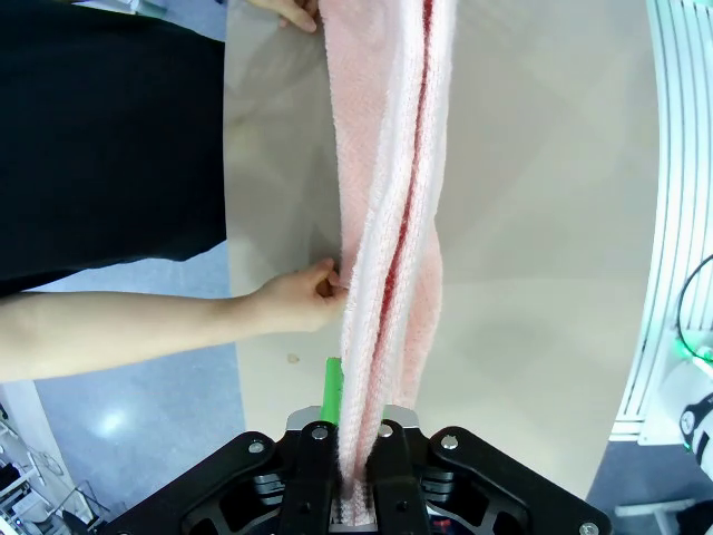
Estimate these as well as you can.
The person near column 299, row 303 appears at a camera distance of 17 inches.
Of the pair the spot at column 569, row 315 and the spot at column 211, row 379, the one farther out is the spot at column 211, row 379.
From the viewpoint of this photo, the spot at column 555, row 446 is 20 inches away.
From the lens, the spot at column 176, row 127 is about 19 inches away.
Checking the spot at column 300, row 401 against the spot at column 72, row 499, the one with less depth is the spot at column 300, row 401.
